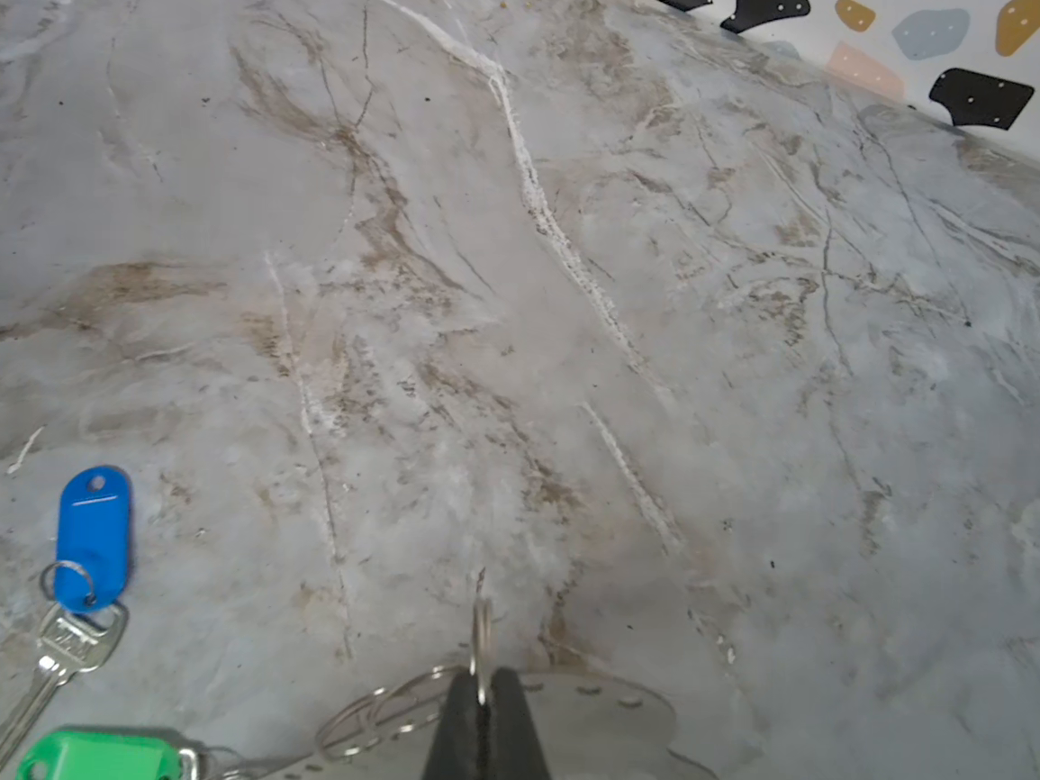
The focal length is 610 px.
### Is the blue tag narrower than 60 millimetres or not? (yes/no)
Yes

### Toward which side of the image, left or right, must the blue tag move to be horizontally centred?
Right

